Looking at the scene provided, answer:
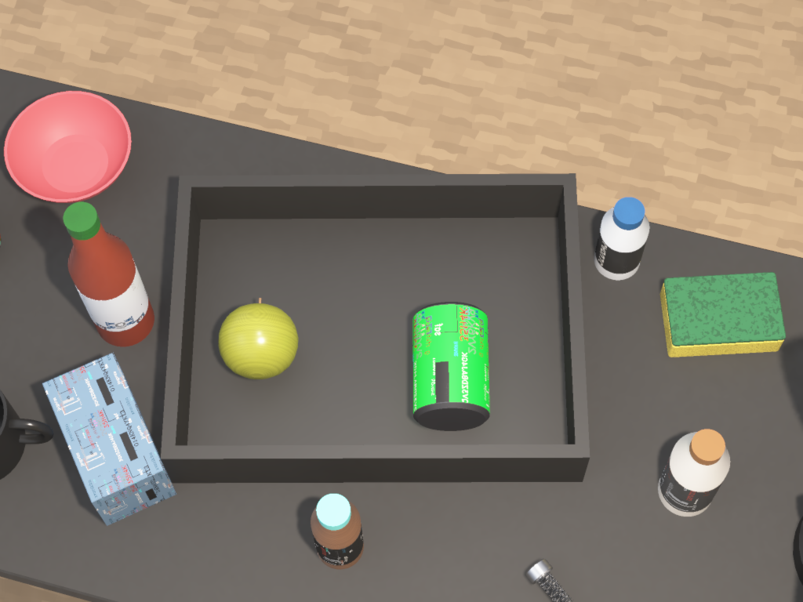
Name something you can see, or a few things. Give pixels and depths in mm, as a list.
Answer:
- can (451, 367): 1509 mm
- box (109, 439): 1483 mm

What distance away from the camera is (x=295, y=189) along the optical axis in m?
1.60

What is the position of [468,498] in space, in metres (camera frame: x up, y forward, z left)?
(-0.192, 1.536, -0.065)

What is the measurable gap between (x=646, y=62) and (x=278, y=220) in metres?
0.99

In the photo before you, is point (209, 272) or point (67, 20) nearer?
point (209, 272)

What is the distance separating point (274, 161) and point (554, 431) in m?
0.42

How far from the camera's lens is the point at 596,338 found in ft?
5.26

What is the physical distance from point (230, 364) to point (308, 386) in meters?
0.09

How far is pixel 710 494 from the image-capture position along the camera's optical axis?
4.816 ft

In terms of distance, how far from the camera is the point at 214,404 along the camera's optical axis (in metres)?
1.58

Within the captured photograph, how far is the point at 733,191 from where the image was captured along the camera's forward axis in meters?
2.37

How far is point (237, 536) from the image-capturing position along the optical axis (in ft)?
5.00

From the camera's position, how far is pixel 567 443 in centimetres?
155.4

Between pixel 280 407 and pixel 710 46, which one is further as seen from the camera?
pixel 710 46

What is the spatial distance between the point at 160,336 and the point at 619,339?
0.47 metres

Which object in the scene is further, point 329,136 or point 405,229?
point 329,136

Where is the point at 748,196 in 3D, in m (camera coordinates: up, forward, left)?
(0.156, 2.363, -0.518)

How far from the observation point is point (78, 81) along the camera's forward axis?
246.1 cm
